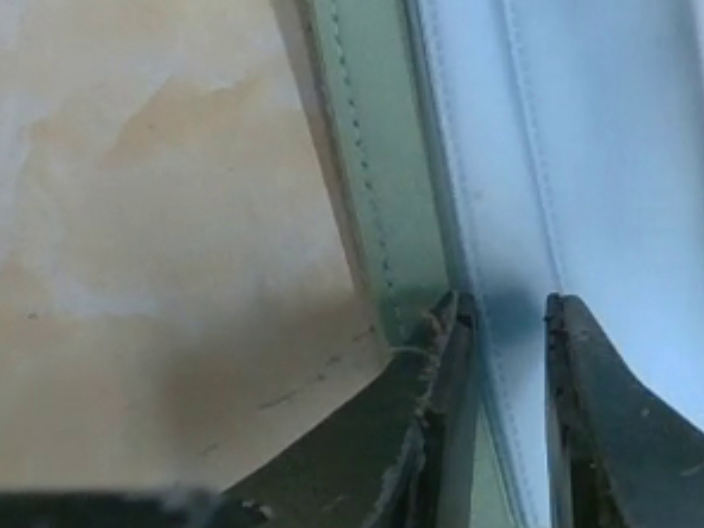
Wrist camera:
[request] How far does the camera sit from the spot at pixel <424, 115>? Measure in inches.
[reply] 5.8 inches
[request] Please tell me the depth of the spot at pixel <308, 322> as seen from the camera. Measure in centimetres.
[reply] 14.8 centimetres
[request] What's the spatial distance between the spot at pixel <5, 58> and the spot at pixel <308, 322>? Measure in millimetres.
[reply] 52 millimetres
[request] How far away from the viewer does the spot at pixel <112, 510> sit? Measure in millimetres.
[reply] 36 millimetres
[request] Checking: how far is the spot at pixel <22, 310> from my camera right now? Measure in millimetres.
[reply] 136 millimetres
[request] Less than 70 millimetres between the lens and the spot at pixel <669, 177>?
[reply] no
